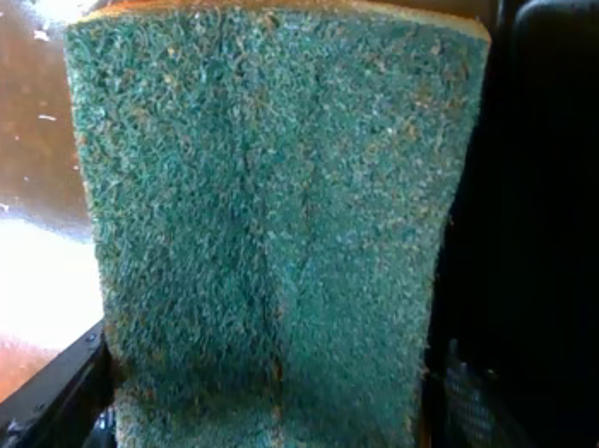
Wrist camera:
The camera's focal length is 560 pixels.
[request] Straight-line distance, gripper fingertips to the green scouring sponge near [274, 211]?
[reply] 2.9 centimetres
